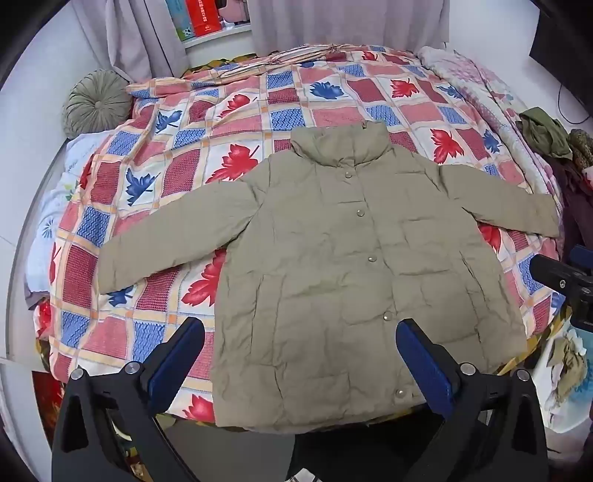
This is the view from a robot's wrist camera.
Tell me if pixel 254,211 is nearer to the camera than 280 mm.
No
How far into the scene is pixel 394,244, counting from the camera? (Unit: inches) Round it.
16
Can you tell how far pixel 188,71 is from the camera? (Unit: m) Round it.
0.82
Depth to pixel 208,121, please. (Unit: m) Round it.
0.57
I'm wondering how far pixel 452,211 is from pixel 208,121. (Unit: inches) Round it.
27
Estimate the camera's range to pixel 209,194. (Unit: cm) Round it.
46
